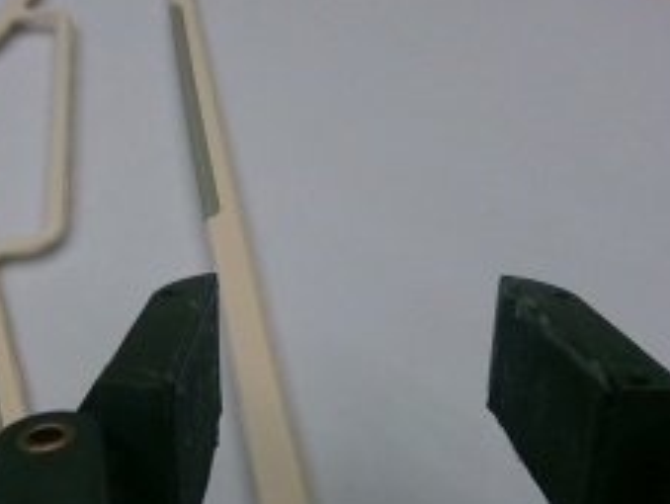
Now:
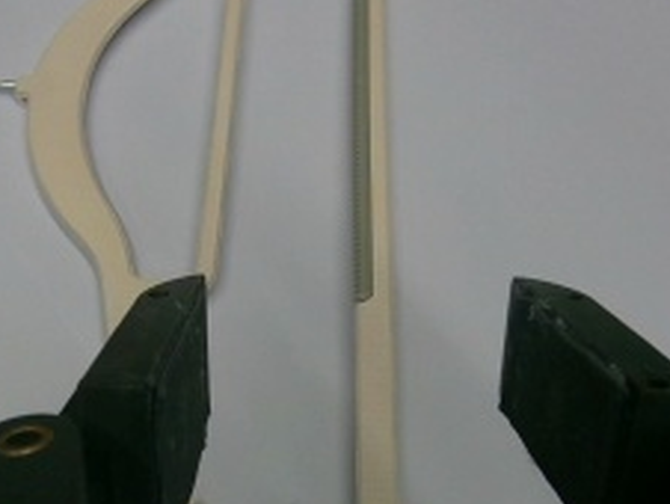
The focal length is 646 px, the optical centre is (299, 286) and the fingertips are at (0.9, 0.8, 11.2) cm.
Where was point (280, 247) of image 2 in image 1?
[126, 197]
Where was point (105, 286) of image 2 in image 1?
out of view
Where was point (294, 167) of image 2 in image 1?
[133, 141]
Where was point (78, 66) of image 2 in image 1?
out of view
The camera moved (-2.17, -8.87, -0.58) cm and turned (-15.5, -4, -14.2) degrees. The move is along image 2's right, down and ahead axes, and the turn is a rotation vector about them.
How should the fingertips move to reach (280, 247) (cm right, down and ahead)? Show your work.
Match in image 1: (126, 197)
Lens distortion: small
Corrected for the turn = (126, 197) rotated by (15.5, 4, 14.2) degrees = (212, -27)
Parallax in y = -27 - 247 = -274 px
Pixels from centre = -27 - 286 = -313 px
Depth = (focal length * move down - pixels from centre * move ahead) / parallax = (646 * (-8.87) - (-313) * (-0.58)) / (-274) = (-5730.02 - 181.54) / (-274) = -5911.56 / (-274) = 21.6 cm
Right of the camera = (x - centre x) * depth / focal length = (280 - 299) * 21.6 / 646 = -0.6 cm
Down from the camera = (y - centre y) * depth / focal length = (247 - 286) * 21.6 / 646 = -1.3 cm
Offset = (right, down, depth) - fingertips = (-0.6, -1.3, 21.6) - (0.9, 0.8, 11.2) = (-1.5, -2.1, 10.4) cm
Between the fingers? no
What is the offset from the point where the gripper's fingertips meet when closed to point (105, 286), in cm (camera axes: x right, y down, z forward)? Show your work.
Match in image 1: out of view, so can't triangulate
Estimated depth ~ 20.1 cm
Right of the camera = (x - centre x) * depth / focal length = (105 - 299) * 20.1 / 646 = -6.0 cm
Down from the camera = (y - centre y) * depth / focal length = (286 - 286) * 20.1 / 646 = 0.0 cm
Offset = (right, down, depth) - fingertips = (-6.0, 0.0, 20.1) - (0.9, 0.8, 11.2) = (-6.9, -0.8, 8.9) cm
Between the fingers? no
